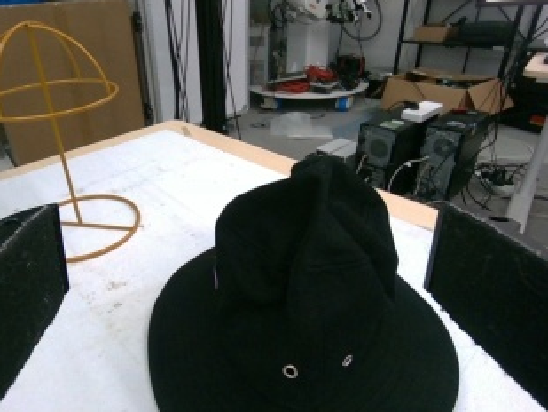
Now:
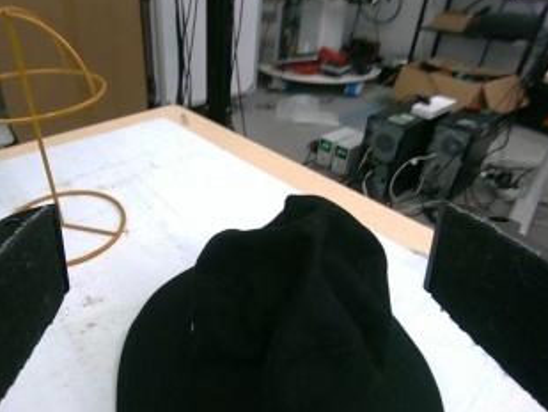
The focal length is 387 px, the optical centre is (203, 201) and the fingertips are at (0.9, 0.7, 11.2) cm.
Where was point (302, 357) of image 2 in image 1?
[320, 279]
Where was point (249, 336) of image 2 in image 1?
[269, 281]
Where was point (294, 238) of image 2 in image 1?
[303, 183]
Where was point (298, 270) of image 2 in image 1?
[309, 210]
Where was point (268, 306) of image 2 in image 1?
[285, 248]
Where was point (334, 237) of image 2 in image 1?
[339, 187]
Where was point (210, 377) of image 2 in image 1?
[236, 326]
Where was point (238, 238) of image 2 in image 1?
[251, 195]
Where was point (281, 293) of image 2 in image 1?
[295, 234]
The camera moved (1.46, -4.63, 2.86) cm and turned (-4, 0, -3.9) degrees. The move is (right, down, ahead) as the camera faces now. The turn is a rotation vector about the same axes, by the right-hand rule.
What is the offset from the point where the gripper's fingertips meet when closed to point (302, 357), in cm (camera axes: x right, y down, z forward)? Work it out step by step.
In image 1: (320, 279)
Lens distortion: small
Without the rotation = (320, 279) rotated by (4, 0, 3.9) degrees = (314, 259)
Shift in y = 259 - 357 = -98 px
Pixels from centre = 259 - 201 = 58 px
Depth = (focal length × move down - pixels from centre × move ahead) / shift = (387 × (-4.63) - 58 × 2.86) / (-98) = (-1791.81 - 165.88) / (-98) = -1957.69 / (-98) = 20.0 cm
Right of the camera = (x - centre x) × depth / focal length = (302 - 203) × 20.0 / 387 = 5.1 cm
Down from the camera = (y - centre y) × depth / focal length = (357 - 201) × 20.0 / 387 = 8.1 cm
From the fingertips = (right, down, depth) - fingertips = (5.1, 8.1, 20.0) - (0.9, 0.7, 11.2) = (4.2, 7.4, 8.8) cm
Between the fingers? no
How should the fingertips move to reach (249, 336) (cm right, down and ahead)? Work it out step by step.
In image 1: (269, 281)
Lens distortion: small
Without the rotation = (269, 281) rotated by (4, 0, 3.9) degrees = (264, 257)
Shift in y = 257 - 336 = -79 px
Pixels from centre = 257 - 201 = 56 px
Depth = (focal length × move down - pixels from centre × move ahead) / shift = (387 × (-4.63) - 56 × 2.86) / (-79) = (-1791.81 - 160.16) / (-79) = -1951.97 / (-79) = 24.7 cm
Right of the camera = (x - centre x) × depth / focal length = (249 - 203) × 24.7 / 387 = 2.9 cm
Down from the camera = (y - centre y) × depth / focal length = (336 - 201) × 24.7 / 387 = 8.6 cm
From the fingertips = (right, down, depth) - fingertips = (2.9, 8.6, 24.7) - (0.9, 0.7, 11.2) = (2.0, 7.9, 13.5) cm
Between the fingers? no
